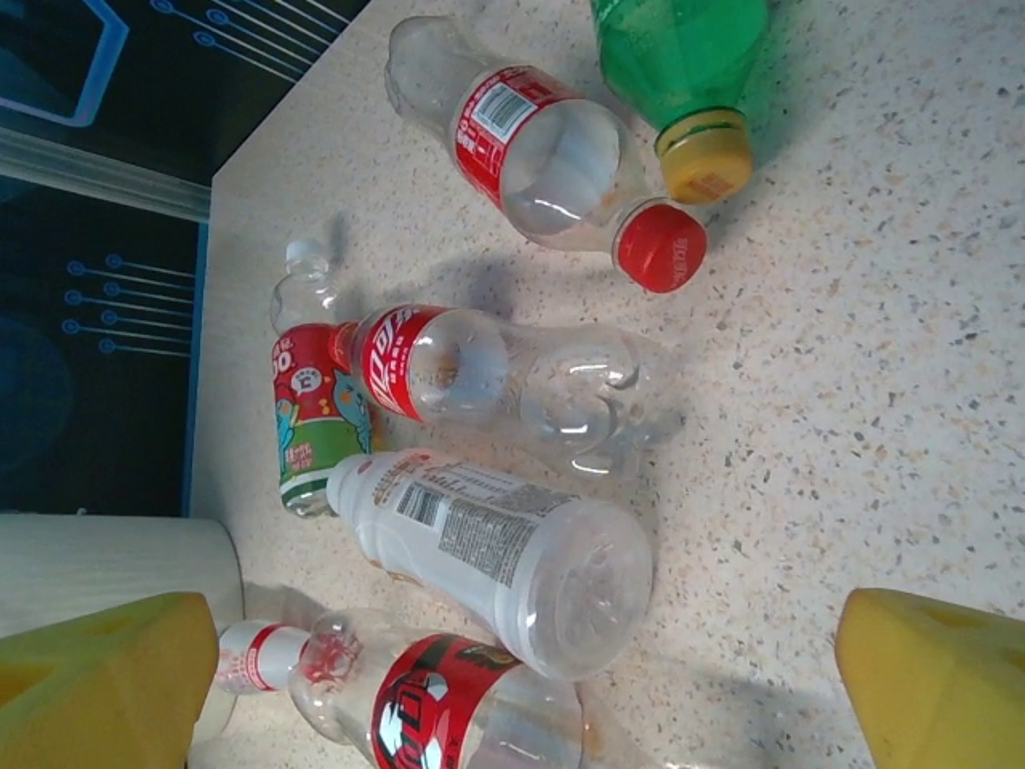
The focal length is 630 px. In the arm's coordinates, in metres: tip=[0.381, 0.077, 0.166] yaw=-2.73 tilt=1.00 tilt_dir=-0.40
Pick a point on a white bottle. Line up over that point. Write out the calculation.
White bottle: at (546, 564)
Spot straight below the gripper: (881, 563)
Offset right in the image ≈ -0.087 m
Offset up in the image ≈ -0.001 m
Image right, in the arm's axes = (cos(yaw), sin(yaw)) = (cos(-2.73), sin(-2.73)) = (-0.916, -0.400)
Image up, in the arm's axes = (-sin(yaw), cos(yaw)) = (0.400, -0.916)
Move = offset right · image right + offset up · image up = -0.087 · (-0.916, -0.400) + (-0.001) · (0.400, -0.916) = (0.079, 0.036) m
Target = tip + move = (0.381, 0.077) + (0.079, 0.036) = (0.460, 0.113) m
Length of the move = √(0.079² + 0.036²) = 0.087 m
Lined up to begin with (within 0.02 m)? 0.087 ≥ 0.02, so no
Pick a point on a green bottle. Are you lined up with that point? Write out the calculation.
Green bottle: at (678, 56)
Spot straight below the gripper: (881, 563)
Offset right in the image ≈ -0.028 m
Offset up in the image ≈ 0.169 m
Image right, in the arm's axes = (cos(yaw), sin(yaw)) = (cos(-2.73), sin(-2.73)) = (-0.916, -0.400)
Image up, in the arm's axes = (-sin(yaw), cos(yaw)) = (0.400, -0.916)
Move = offset right · image right + offset up · image up = -0.028 · (-0.916, -0.400) + 0.169 · (0.400, -0.916) = (0.093, -0.144) m
Target = tip + move = (0.381, 0.077) + (0.093, -0.144) = (0.474, -0.067) m
Length of the move = √(0.093² + (-0.144)²) = 0.171 m
Lined up (within 0.02 m)? 0.171 ≥ 0.02, so no
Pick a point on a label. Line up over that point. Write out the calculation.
Label: at (514, 95)
Spot straight below the gripper: (881, 563)
Offset right in the image ≈ -0.099 m
Offset up in the image ≈ 0.190 m
Image right, in the arm's axes = (cos(yaw), sin(yaw)) = (cos(-2.73), sin(-2.73)) = (-0.916, -0.400)
Image up, in the arm's axes = (-sin(yaw), cos(yaw)) = (0.400, -0.916)
Move = offset right · image right + offset up · image up = -0.099 · (-0.916, -0.400) + 0.190 · (0.400, -0.916) = (0.167, -0.134) m
Target = tip + move = (0.381, 0.077) + (0.167, -0.134) = (0.548, -0.057) m
Length of the move = √(0.167² + (-0.134)²) = 0.214 m
Lined up to begin with (within 0.02 m)? 0.214 ≥ 0.02, so no
